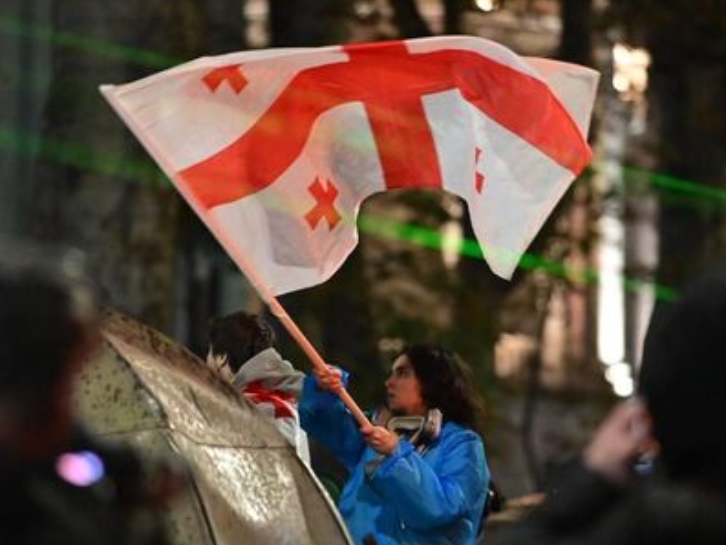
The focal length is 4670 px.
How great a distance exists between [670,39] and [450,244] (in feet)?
13.5

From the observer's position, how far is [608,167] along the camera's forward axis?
40128 mm

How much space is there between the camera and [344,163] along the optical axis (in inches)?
582

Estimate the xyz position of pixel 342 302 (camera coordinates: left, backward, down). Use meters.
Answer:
(0.14, -32.35, 0.21)

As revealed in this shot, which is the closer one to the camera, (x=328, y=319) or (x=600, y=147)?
(x=328, y=319)

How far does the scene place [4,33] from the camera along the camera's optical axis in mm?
36747

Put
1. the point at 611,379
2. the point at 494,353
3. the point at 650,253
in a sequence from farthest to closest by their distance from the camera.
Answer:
the point at 650,253
the point at 611,379
the point at 494,353

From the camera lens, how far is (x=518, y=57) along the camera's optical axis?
1442cm

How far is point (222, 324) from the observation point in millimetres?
15250

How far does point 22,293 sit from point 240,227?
24.3 ft

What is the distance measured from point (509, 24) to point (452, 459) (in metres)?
23.5

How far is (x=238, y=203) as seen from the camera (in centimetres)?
1381

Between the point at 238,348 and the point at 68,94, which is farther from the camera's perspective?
the point at 68,94

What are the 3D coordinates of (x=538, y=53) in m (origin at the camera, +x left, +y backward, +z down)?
(-1.37, -36.53, -1.71)

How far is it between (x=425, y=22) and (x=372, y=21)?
44cm

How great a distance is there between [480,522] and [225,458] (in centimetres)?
285

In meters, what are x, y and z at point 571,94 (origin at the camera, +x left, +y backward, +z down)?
(-0.66, -14.83, -0.57)

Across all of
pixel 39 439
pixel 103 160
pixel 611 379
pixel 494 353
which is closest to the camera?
pixel 39 439

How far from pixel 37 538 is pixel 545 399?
5238 centimetres

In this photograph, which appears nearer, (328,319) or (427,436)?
(427,436)

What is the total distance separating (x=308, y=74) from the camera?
46.4ft

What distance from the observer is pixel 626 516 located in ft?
23.5

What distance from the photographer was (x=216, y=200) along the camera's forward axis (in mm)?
13671
